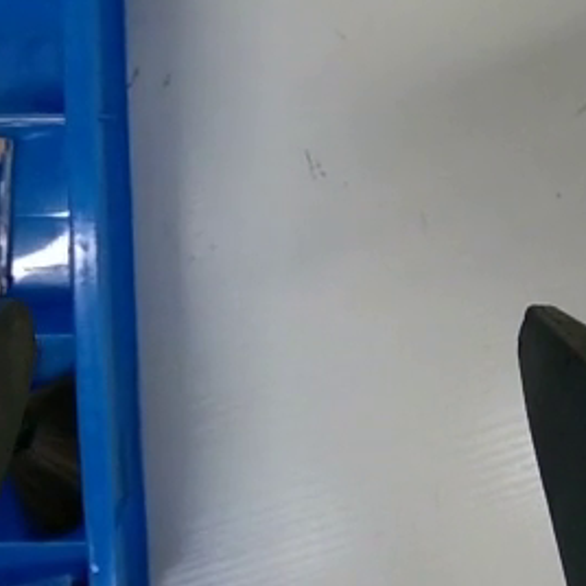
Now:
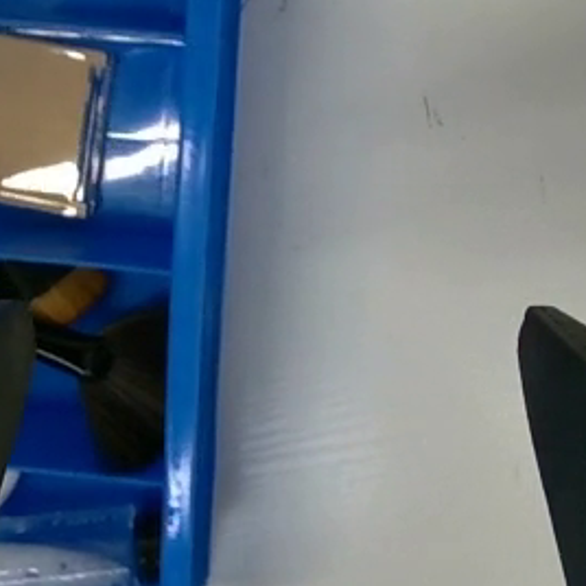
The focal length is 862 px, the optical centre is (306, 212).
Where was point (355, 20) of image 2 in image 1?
[234, 87]
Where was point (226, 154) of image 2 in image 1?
[125, 221]
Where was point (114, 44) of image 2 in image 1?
[14, 130]
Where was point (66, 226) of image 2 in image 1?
out of view
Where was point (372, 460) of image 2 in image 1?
[298, 502]
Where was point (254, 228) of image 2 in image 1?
[161, 290]
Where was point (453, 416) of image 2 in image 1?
[370, 450]
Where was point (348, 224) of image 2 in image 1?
[249, 276]
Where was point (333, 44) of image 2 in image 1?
[217, 111]
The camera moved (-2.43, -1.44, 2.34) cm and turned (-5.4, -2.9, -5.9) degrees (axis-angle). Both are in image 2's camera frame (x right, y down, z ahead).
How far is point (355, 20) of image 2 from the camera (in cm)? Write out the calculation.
Same point in image 1: (234, 87)
Lens distortion: small
With the camera's turn undone = (234, 87) rotated by (5.4, 2.9, 5.9) degrees = (294, -1)
Disparity in x = 294 - 355 = -61 px
Pixels from centre = 294 - 306 = -12 px
Depth = (focal length * move right - pixels from centre * move ahead) / disparity = (862 * (-2.43) - (-12) * 2.34) / (-61) = (-2094.66 - (-28.08)) / (-61) = -2066.58 / (-61) = 33.9 cm
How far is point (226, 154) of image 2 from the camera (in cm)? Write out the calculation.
Same point in image 1: (125, 221)
Lens distortion: small
With the camera's turn undone = (125, 221) rotated by (5.4, 2.9, 5.9) degrees = (174, 124)
Disparity in x = 174 - 226 = -52 px
Pixels from centre = 174 - 306 = -132 px
Depth = (focal length * move right - pixels from centre * move ahead) / disparity = (862 * (-2.43) - (-132) * 2.34) / (-52) = (-2094.66 - (-308.88)) / (-52) = -1785.78 / (-52) = 34.3 cm
